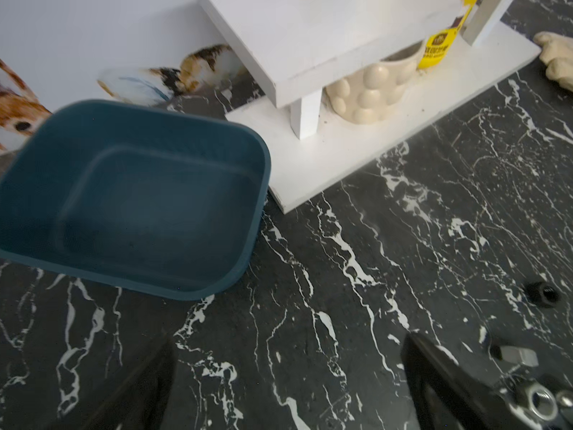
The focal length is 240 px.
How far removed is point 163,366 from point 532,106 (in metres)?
0.50

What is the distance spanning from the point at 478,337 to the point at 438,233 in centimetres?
9.9

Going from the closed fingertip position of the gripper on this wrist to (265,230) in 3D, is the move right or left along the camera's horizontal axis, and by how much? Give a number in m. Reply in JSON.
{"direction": "left", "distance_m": 0.025}

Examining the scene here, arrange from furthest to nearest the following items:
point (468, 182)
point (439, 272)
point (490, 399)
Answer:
1. point (468, 182)
2. point (439, 272)
3. point (490, 399)

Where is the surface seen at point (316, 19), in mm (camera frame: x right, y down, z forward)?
(20, -119, 153)

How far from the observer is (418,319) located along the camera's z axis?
0.774 ft

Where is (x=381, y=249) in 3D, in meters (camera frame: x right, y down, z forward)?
(0.104, 0.035, 0.262)

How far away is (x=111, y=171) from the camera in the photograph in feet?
1.00

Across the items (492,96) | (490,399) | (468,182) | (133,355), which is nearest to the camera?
(490,399)

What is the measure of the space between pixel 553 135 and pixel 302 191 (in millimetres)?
351

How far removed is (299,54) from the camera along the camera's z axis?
141 millimetres

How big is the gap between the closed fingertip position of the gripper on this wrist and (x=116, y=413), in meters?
0.06

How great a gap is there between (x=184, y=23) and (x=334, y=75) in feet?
0.88

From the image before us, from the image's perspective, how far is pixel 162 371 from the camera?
0.09 m

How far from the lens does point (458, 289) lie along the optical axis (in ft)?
0.81

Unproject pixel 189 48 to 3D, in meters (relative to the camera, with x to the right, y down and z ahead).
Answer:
(-0.134, -0.217, 0.333)

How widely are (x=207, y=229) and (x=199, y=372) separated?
129 mm

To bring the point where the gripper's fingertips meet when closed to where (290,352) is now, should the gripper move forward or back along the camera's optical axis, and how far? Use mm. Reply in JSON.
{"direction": "forward", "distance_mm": 131}

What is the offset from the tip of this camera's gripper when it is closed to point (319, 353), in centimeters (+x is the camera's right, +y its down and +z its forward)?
(2.9, 7.2, 13.0)

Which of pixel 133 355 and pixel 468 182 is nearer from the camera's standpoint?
pixel 133 355

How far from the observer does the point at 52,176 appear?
0.883 ft

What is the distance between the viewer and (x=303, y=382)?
0.718ft

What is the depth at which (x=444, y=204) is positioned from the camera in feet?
0.92

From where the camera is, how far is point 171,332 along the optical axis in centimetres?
23.7

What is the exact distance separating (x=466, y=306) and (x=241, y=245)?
23.8 centimetres

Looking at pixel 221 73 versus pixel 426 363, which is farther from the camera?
pixel 221 73

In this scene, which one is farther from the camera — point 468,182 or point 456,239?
point 468,182
